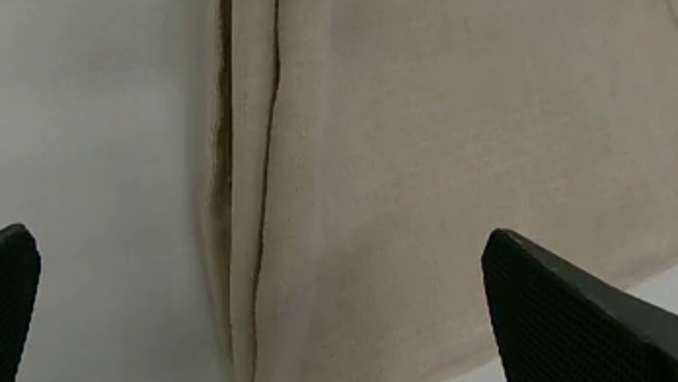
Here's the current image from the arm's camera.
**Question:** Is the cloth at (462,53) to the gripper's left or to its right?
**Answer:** right

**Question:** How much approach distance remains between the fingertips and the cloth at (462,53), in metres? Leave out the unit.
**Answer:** 0.111

